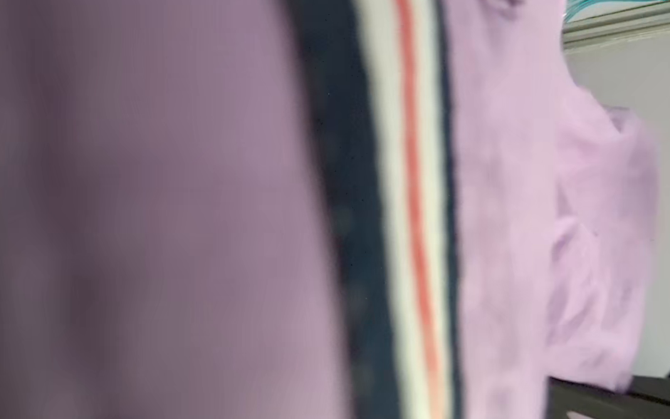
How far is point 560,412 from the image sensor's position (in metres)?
0.205

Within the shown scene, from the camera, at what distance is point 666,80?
28.49 inches

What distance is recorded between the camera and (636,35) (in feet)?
2.468

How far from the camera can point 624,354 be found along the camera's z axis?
0.204 meters
